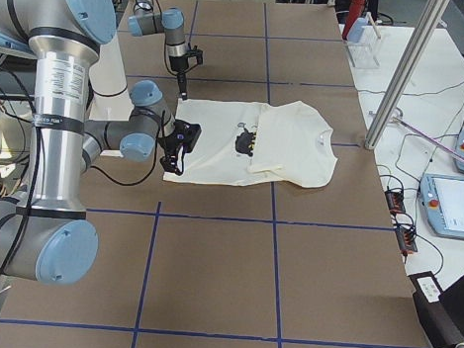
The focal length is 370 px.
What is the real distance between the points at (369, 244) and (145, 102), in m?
0.82
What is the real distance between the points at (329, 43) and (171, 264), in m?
1.51
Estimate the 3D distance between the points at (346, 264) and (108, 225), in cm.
77.9
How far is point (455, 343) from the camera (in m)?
1.04
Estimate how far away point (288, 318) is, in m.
1.04
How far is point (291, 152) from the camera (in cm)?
142.1
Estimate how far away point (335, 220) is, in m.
1.24
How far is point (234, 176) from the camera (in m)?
1.34
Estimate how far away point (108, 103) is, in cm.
130.1
